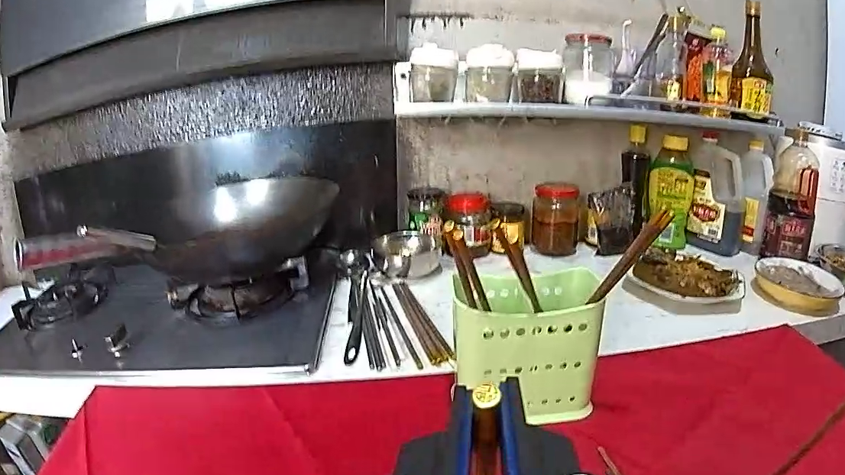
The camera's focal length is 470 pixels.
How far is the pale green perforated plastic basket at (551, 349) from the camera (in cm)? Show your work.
Real size ≈ 13.3 cm
Edges: (455, 353), (599, 343)
Size in the image = √((599 - 455)² + (353 - 343)²) = 144 px
Distance from the camera = focal length × real size / size in the image = 470 × 13.3 / 144 = 43.4 cm
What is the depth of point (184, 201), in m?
0.716
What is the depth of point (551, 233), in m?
0.883
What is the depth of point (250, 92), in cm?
74.6
